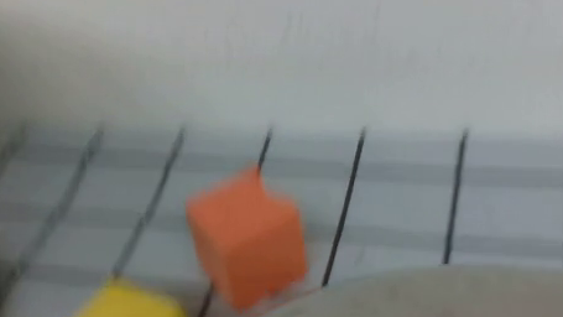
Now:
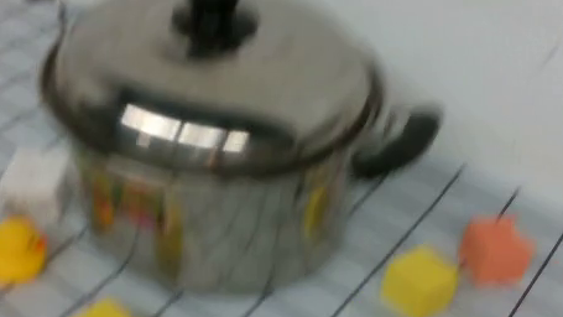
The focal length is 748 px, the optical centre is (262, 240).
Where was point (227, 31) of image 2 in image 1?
out of view
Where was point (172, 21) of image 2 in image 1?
out of view
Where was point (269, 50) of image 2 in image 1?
out of view
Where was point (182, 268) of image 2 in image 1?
out of view
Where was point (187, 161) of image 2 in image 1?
out of view
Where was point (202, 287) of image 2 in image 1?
out of view
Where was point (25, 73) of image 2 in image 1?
out of view
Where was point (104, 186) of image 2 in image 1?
out of view
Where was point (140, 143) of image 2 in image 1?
out of view
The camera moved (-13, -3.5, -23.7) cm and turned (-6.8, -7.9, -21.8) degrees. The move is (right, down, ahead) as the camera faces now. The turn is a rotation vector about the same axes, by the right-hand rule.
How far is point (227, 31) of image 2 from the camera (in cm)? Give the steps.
Same point in image 1: out of view, so can't triangulate
Depth ≈ 46.8 cm
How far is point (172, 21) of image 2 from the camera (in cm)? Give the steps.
Same point in image 1: out of view, so can't triangulate
Depth ≈ 47.9 cm
